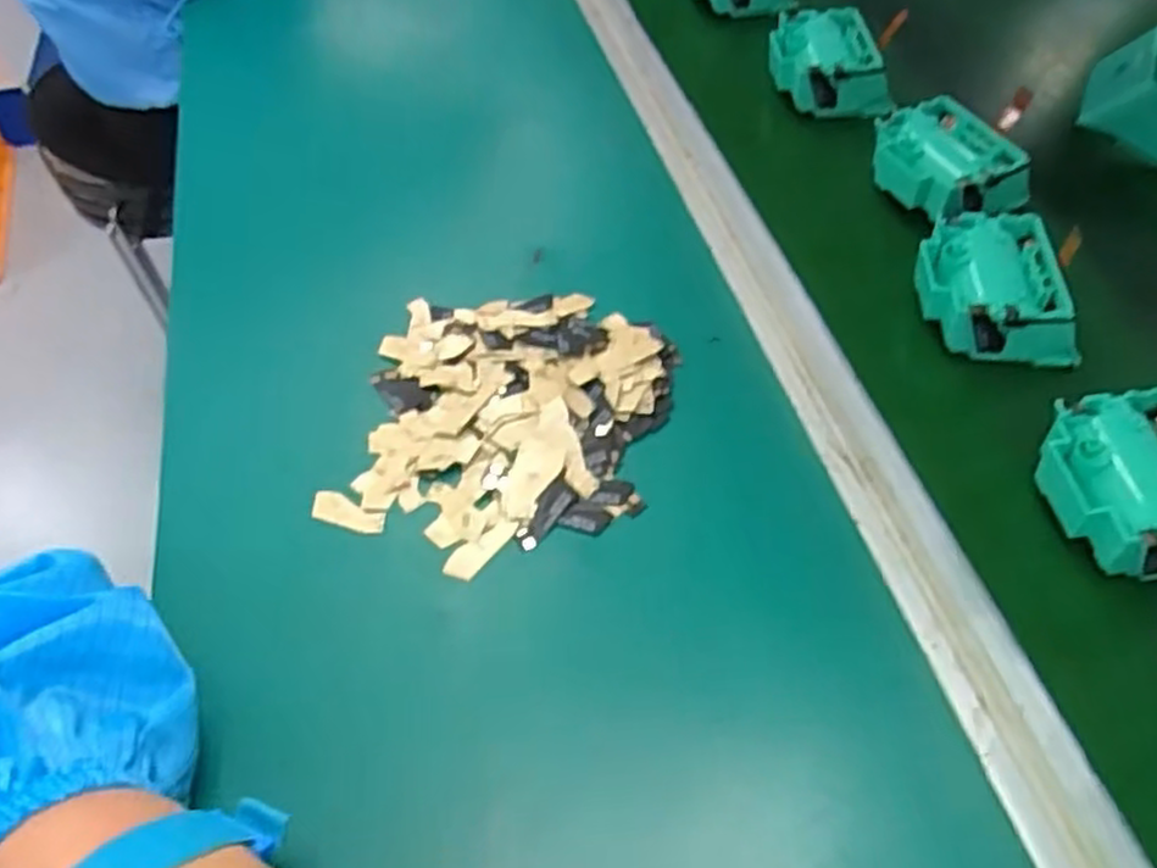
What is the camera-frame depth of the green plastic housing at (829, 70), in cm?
58.9
